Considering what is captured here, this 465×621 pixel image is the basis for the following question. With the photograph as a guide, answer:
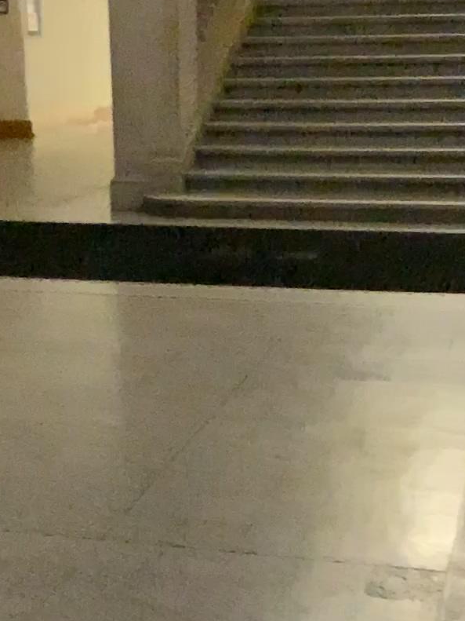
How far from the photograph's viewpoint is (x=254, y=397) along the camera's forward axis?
486 centimetres

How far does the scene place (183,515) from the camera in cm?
374

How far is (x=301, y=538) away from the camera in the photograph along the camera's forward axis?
3.56 m

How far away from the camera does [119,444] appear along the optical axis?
4.36m

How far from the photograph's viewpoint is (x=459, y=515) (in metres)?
3.70

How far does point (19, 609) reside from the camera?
3.15 m
